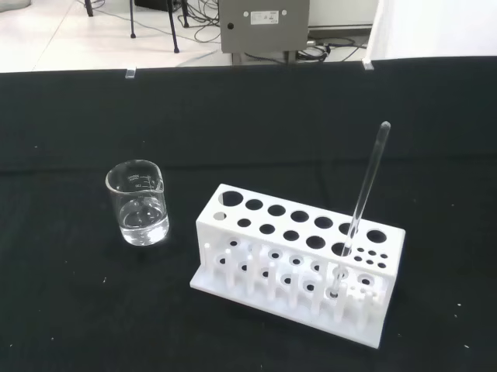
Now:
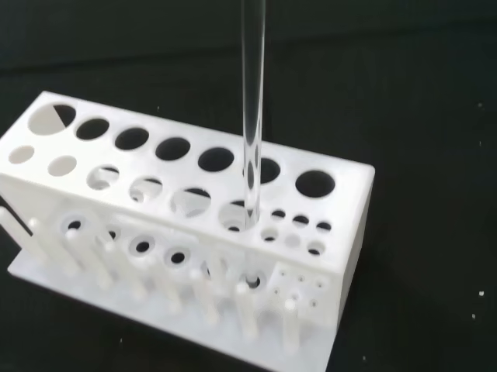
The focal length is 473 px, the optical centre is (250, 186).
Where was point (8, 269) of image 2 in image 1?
[190, 282]
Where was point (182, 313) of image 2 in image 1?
[296, 308]
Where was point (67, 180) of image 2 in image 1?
[249, 230]
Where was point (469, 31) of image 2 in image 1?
[446, 160]
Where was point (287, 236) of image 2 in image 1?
[366, 260]
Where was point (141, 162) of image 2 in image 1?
[286, 222]
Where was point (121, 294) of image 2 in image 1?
[260, 297]
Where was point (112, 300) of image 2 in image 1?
[255, 301]
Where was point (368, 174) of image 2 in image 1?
[403, 233]
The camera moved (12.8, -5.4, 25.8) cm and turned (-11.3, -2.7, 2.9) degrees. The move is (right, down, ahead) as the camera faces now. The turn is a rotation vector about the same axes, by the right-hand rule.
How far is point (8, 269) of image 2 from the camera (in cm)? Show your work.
Same point in image 1: (190, 282)
Lens distortion: small
Without the rotation = (190, 282) rotated by (11.3, 2.7, -2.9) degrees = (216, 189)
Disparity in x = 216 - 8 = 208 px
Pixels from centre = 216 - 250 = -34 px
Depth = (focal length * move right - pixels from centre * move ahead) / disparity = (473 * 12.8 - (-34) * 25.8) / 208 = (6054.4 - (-877.2)) / 208 = 6931.6 / 208 = 33.3 cm
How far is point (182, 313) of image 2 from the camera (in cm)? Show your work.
Same point in image 1: (296, 308)
Lens distortion: small
Without the rotation = (296, 308) rotated by (11.3, 2.7, -2.9) degrees = (321, 210)
Disparity in x = 321 - 182 = 139 px
Pixels from centre = 321 - 250 = 71 px
Depth = (focal length * move right - pixels from centre * move ahead) / disparity = (473 * 12.8 - 71 * 25.8) / 139 = (6054.4 - 1831.8) / 139 = 4222.6 / 139 = 30.4 cm
